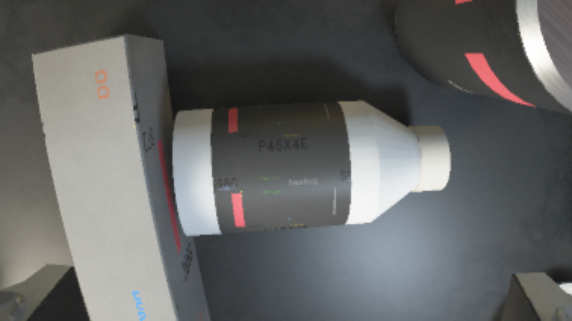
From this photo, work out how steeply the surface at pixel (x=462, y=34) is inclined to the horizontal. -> approximately 90°
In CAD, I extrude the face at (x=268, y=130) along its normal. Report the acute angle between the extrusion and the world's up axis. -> approximately 45°
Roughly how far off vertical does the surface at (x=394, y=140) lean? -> approximately 43°
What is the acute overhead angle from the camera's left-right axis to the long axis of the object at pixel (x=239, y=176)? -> approximately 3°
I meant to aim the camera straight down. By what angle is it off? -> approximately 13°
